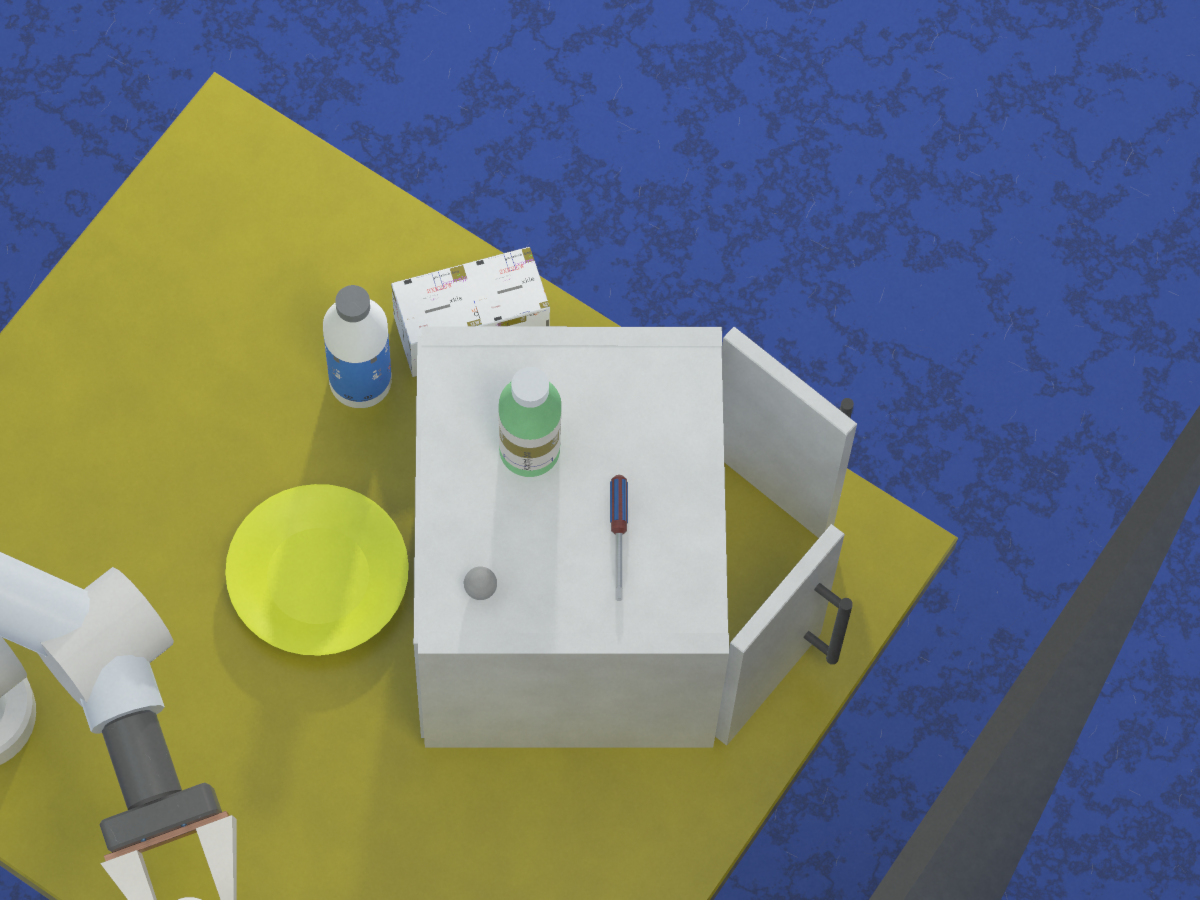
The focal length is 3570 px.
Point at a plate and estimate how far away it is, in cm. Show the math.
Position in the image: (317, 569)
Opposite edges: (317, 484), (317, 654)
Size in pixels = 654 − 484 = 170 px
True size ≈ 15.9 cm
Depth = focal length × true size / size in pixels = 3570 × 15.9 / 170 = 333.9 cm
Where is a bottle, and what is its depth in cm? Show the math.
Position in the image: (357, 349)
Opposite edges: (325, 349), (388, 343)
Size in pixels = √((388 − 325)² + (349 − 343)²) = 63 px
True size ≈ 5.6 cm
Depth = focal length × true size / size in pixels = 3570 × 5.6 / 63 = 317.3 cm
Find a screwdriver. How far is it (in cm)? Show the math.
Position in the image: (619, 524)
Opposite edges: (618, 475), (618, 600)
Size in pixels = 600 − 475 = 125 px
True size ≈ 10.7 cm
Depth = focal length × true size / size in pixels = 3570 × 10.7 / 125 = 305.6 cm
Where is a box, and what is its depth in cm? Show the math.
Position in the image: (471, 298)
Opposite edges: (399, 331), (542, 286)
Size in pixels = √((542 − 399)² + (331 − 286)²) = 150 px
True size ≈ 13.6 cm
Depth = focal length × true size / size in pixels = 3570 × 13.6 / 150 = 323.7 cm
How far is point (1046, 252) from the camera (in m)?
4.338
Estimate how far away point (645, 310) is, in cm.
429.7
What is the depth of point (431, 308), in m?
3.218
